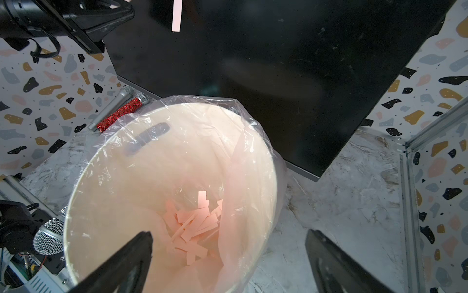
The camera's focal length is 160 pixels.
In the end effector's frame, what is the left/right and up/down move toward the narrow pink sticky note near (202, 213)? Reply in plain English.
It's 2.7 in left and 8.6 in down.
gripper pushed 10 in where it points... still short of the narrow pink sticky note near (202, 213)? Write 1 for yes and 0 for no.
0
